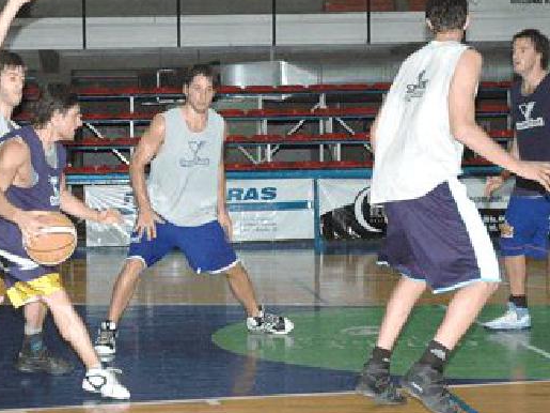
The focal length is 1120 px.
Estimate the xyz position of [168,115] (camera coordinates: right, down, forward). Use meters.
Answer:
(-0.75, -0.64, 7.84)

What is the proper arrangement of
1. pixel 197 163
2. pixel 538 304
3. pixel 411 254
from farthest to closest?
1. pixel 538 304
2. pixel 197 163
3. pixel 411 254

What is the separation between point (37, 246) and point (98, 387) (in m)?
0.88

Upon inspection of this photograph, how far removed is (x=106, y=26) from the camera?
19664mm

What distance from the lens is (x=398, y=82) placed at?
6011 mm

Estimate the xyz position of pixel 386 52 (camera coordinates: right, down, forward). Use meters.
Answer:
(2.04, -2.82, 20.56)

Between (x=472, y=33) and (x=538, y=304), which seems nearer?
(x=538, y=304)

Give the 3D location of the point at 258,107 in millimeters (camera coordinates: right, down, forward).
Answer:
(-292, -1798, 20362)

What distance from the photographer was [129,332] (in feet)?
28.0

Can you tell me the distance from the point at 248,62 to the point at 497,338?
13192 millimetres

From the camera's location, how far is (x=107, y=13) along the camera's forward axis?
22.2 m

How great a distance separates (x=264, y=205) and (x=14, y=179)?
1006 centimetres

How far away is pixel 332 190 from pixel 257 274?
380cm

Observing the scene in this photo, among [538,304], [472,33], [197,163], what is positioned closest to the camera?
[197,163]

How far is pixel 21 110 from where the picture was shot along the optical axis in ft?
62.5

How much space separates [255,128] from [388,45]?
2.89m

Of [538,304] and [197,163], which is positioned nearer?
[197,163]

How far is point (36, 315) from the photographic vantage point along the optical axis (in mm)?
7185

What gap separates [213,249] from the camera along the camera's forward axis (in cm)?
792

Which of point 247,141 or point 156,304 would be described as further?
point 247,141

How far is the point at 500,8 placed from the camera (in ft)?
61.0

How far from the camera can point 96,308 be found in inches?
385

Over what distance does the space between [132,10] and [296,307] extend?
1384cm
